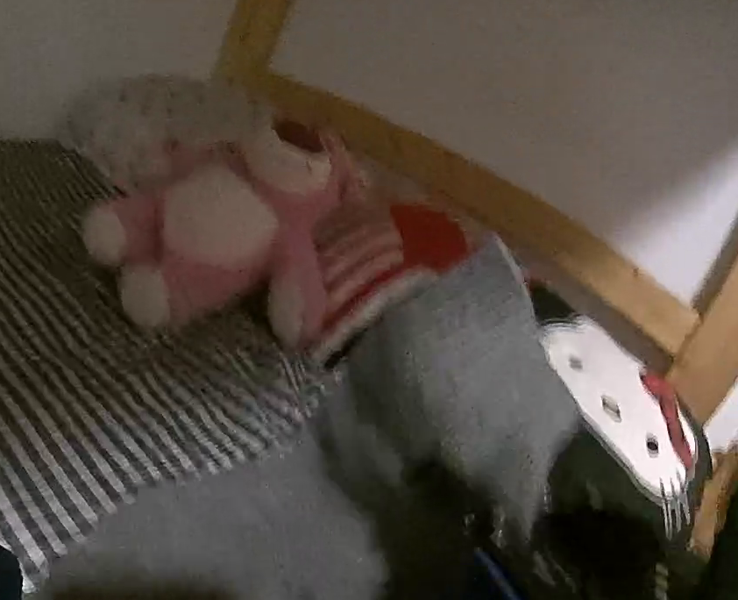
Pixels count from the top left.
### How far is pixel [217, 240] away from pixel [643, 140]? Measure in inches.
Around 26.3 inches.

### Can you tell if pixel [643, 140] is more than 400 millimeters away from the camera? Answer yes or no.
Yes.

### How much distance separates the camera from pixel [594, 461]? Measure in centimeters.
Roughly 46.3 centimeters.

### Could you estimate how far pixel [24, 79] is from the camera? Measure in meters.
0.784 meters.

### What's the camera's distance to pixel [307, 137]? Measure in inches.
Close to 22.4 inches.

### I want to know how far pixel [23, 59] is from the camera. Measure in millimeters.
I'd say 762 millimeters.

